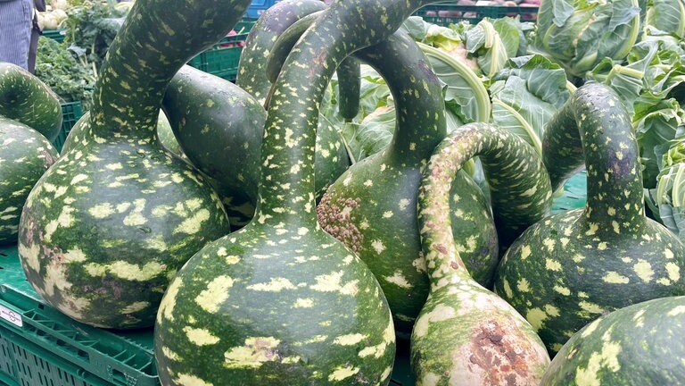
What depth does the camera see the long curved neck near [507, 180] at, in millimetres? The long curved neck near [507, 180] has a depth from the camera of 1000mm.
From the long curved neck near [507, 180], how far is the bulbous gourd body near [115, 230], in millimetres? The estimated distance from the bulbous gourd body near [115, 230] to the long curved neck near [507, 180] is 409mm.
Any idea how far the brown blemish on gourd near [341, 221] is from the point at [497, 179], in millimetres? The distance of the brown blemish on gourd near [341, 221] from the point at [497, 179] is about 177mm.
Camera-to-brown blemish on gourd near [341, 221] range, in millimetres? Along the camera's viewing axis, the brown blemish on gourd near [341, 221] is 975mm out.
For my depth test, please say which of the bulbous gourd body near [115, 230] and the point at [684, 189] is the farther object. Of the pair the bulbous gourd body near [115, 230] and the point at [684, 189], the one farther out is the point at [684, 189].
Looking at this photo, what's the depth of the green speckled gourd near [395, 188], in millimetres? The green speckled gourd near [395, 188] has a depth from the camera of 954mm.
